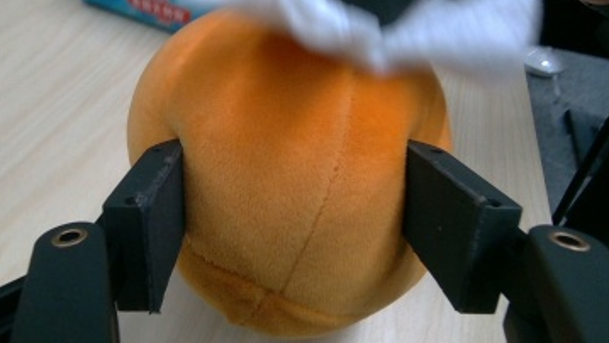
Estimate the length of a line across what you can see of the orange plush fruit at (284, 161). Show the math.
True size ≈ 6.7 cm
Edges: (238, 323), (316, 53)
Size in the image = √((316 - 238)² + (323 - 53)²) = 281 px
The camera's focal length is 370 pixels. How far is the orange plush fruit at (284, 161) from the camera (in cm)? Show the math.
Distance from the camera = focal length × true size / size in the image = 370 × 6.7 / 281 = 8.8 cm
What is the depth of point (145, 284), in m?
0.071
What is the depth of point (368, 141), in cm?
8.2
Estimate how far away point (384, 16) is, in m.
0.083
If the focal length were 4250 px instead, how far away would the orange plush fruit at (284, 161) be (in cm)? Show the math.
Distance from the camera = focal length × true size / size in the image = 4250 × 6.7 / 281 = 101.3 cm
